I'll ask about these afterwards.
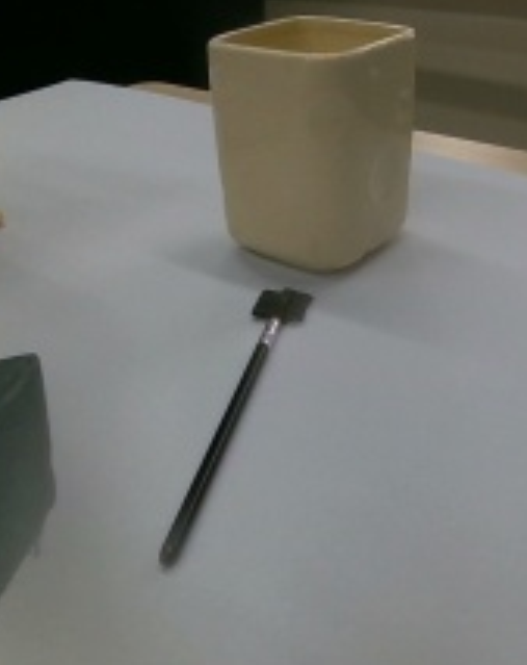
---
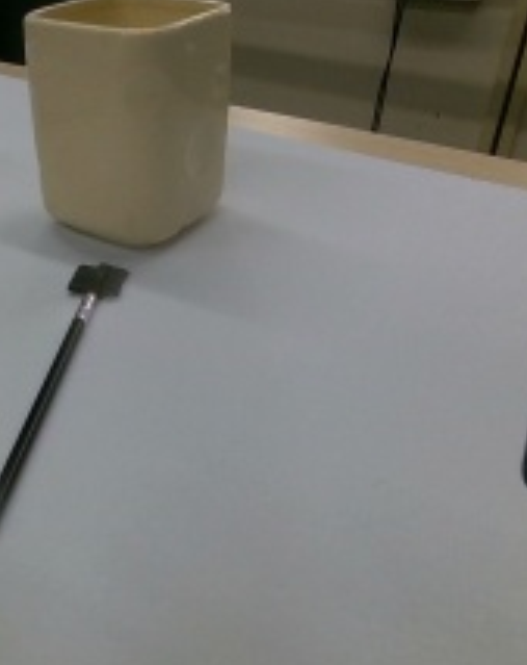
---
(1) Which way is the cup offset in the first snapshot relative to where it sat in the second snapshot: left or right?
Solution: Right
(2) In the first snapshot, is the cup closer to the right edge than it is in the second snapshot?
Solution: Yes
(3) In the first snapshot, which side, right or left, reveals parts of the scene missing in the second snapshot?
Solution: Left
